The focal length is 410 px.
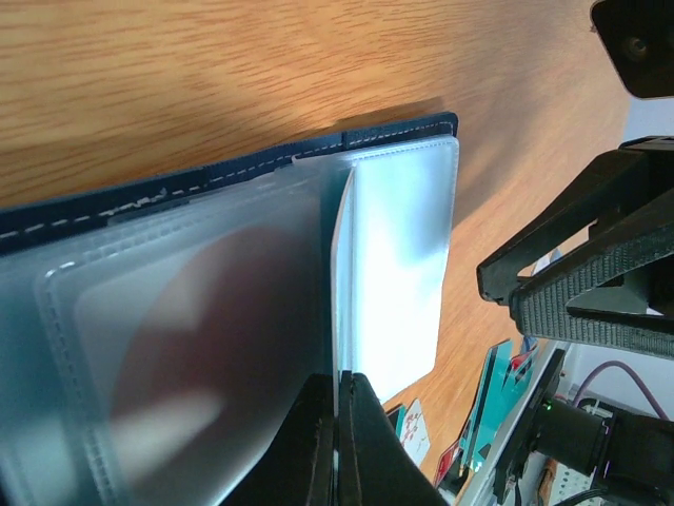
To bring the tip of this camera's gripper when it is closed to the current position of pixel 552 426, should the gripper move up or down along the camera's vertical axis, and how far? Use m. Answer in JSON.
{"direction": "down", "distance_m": 0.154}

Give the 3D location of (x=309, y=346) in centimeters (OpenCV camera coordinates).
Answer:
(-0.7, 2.7, 11.5)

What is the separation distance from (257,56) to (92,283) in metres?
0.054

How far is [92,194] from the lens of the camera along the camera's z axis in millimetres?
65

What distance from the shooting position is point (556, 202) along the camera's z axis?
15.7 cm

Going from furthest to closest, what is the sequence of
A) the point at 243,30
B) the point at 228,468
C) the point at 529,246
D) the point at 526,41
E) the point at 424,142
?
1. the point at 526,41
2. the point at 529,246
3. the point at 424,142
4. the point at 228,468
5. the point at 243,30

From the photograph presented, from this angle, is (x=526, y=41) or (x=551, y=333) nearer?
(x=551, y=333)

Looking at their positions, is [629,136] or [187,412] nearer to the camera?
[187,412]

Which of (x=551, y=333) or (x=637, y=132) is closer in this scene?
(x=551, y=333)

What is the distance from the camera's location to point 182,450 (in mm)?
90

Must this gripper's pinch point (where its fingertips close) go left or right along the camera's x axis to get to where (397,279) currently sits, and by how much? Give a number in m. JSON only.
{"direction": "right", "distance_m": 0.021}

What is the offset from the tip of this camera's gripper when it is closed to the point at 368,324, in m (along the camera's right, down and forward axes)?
(0.010, -0.010, 0.036)

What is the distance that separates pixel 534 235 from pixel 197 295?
12.3cm

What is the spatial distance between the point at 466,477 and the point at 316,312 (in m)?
0.269

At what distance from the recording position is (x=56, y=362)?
0.214 ft

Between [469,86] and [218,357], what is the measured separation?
135 mm

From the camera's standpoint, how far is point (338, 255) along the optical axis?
10.7cm

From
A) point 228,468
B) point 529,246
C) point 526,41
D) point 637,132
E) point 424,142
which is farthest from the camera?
point 637,132

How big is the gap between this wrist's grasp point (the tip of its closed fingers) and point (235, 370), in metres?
0.024

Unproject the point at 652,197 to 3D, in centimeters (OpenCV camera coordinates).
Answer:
(12.2, -2.0, 15.7)

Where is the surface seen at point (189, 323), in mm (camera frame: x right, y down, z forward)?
(-29, 15, 83)

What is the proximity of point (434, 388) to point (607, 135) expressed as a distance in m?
0.369

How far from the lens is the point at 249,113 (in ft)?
0.280

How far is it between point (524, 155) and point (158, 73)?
0.701 feet

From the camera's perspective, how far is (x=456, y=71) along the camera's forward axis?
0.485 feet

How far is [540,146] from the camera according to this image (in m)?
0.252

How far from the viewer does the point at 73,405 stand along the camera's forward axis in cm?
6.9
